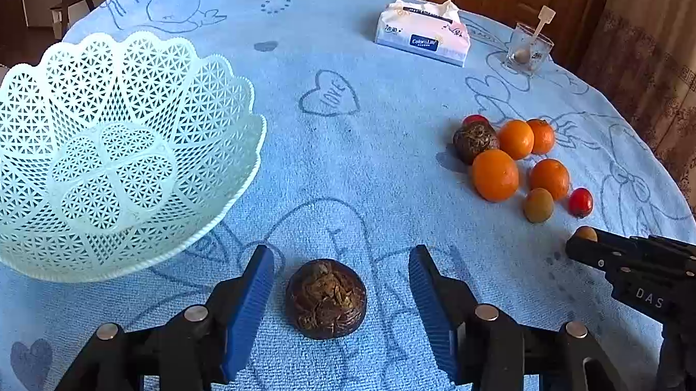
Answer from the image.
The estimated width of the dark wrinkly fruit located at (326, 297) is 3.9 cm.
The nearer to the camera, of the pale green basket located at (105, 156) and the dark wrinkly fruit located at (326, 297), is the dark wrinkly fruit.
